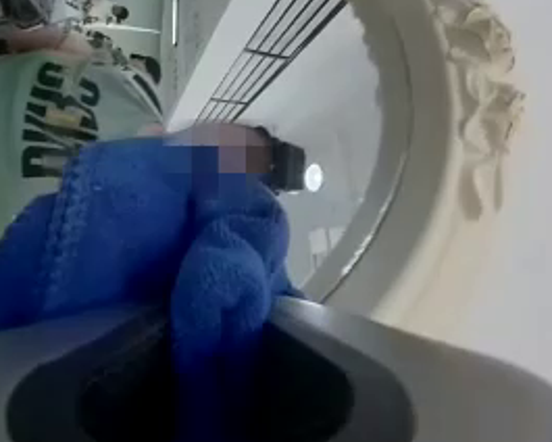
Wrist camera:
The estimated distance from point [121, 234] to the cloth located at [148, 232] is 0.010 m.
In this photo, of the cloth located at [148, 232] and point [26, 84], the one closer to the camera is the cloth located at [148, 232].
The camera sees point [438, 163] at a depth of 0.170 m.
